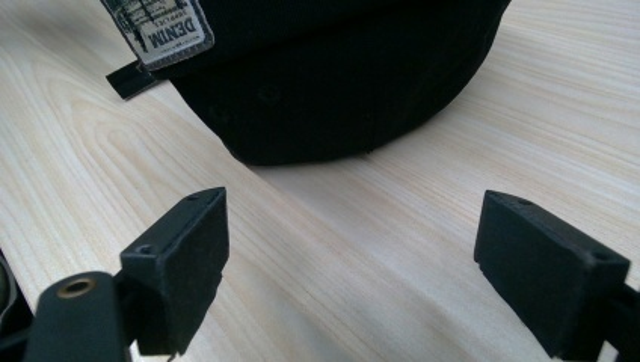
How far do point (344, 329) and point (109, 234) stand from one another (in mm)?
116

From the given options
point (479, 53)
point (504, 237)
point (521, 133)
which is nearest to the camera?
point (504, 237)

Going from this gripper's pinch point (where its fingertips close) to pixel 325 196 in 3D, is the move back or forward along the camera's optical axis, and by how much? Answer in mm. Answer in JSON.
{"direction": "forward", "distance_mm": 42}

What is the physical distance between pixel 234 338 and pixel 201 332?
0.044 ft

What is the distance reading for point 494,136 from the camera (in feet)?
0.550

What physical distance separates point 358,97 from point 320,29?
31 millimetres

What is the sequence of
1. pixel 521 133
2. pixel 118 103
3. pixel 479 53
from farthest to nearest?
pixel 118 103
pixel 521 133
pixel 479 53

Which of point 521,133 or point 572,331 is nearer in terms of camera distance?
point 572,331

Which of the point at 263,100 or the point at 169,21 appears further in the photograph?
the point at 263,100

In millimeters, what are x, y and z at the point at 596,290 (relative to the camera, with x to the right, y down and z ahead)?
(53, 21, 62)

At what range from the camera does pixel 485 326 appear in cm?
11.4

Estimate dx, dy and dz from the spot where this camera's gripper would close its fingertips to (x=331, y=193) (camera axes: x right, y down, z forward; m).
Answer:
(-0.003, 0.000, 0.042)

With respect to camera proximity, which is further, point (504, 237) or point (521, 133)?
point (521, 133)

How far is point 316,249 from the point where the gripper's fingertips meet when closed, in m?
0.035

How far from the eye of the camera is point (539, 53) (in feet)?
0.682

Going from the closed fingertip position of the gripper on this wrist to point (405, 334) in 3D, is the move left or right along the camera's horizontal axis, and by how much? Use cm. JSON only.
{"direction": "right", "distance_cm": 2.1}

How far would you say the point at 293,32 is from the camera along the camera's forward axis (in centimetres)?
9.9

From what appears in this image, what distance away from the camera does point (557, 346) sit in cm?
6.8

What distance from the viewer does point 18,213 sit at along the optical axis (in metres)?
0.165

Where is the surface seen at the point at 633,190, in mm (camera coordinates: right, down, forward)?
(136, 4, 141)

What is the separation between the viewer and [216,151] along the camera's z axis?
18.0 cm

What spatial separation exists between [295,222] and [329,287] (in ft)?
0.110

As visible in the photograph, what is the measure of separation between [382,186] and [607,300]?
0.098 metres

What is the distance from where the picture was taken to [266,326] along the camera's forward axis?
12.0 centimetres

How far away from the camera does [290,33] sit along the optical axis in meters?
0.099

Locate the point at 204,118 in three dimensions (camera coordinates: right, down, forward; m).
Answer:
(-0.045, -0.025, 0.128)

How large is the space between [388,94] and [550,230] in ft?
0.251
